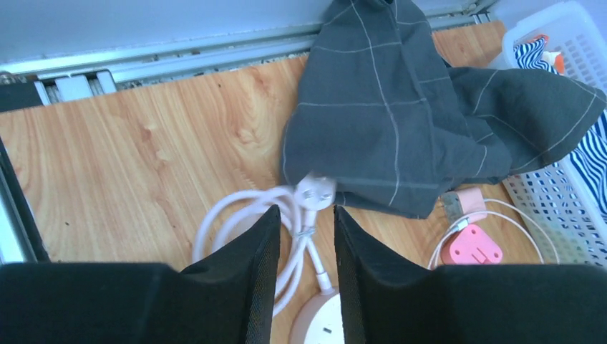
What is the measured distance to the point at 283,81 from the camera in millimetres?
323

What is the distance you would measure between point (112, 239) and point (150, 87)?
12.9 cm

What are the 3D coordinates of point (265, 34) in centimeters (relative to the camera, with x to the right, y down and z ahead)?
(-5.0, -16.0, 35.1)

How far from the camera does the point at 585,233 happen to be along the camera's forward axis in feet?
1.154

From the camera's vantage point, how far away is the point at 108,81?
0.268m

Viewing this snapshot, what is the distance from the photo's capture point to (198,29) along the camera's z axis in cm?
31.2

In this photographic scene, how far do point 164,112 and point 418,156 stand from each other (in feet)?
0.739

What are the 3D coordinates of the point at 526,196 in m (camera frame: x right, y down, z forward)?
(0.286, 0.028, 0.402)

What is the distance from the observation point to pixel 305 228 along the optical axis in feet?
0.899

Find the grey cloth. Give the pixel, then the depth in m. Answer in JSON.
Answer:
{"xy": [401, 122], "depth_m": 0.280}

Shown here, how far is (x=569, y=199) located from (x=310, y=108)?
31.3 cm

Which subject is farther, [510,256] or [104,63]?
[510,256]

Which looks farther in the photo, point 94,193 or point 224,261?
point 94,193

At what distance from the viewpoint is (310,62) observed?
0.326 meters

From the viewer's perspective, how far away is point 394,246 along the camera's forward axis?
0.335 metres

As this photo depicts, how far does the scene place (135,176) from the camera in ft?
0.797

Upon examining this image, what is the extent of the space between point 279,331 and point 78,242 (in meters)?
0.169

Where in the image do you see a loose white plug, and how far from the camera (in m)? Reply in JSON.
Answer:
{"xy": [316, 192], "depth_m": 0.267}

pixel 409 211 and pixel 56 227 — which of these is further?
pixel 409 211
